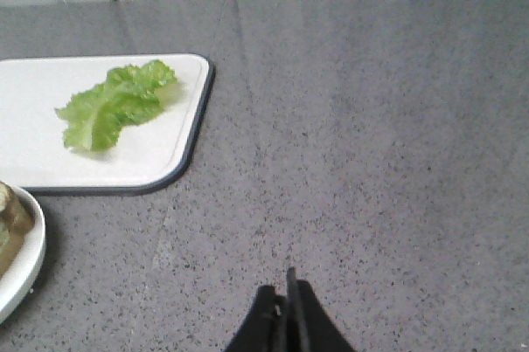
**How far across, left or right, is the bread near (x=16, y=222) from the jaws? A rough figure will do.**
Maybe 22cm to the left.

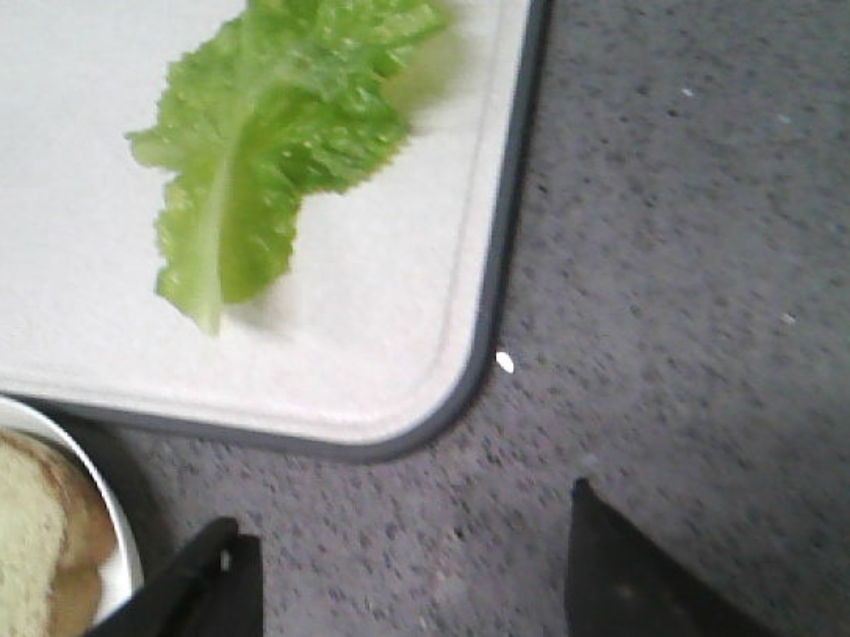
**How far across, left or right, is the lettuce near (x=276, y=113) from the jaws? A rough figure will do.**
Maybe 5cm to the left.

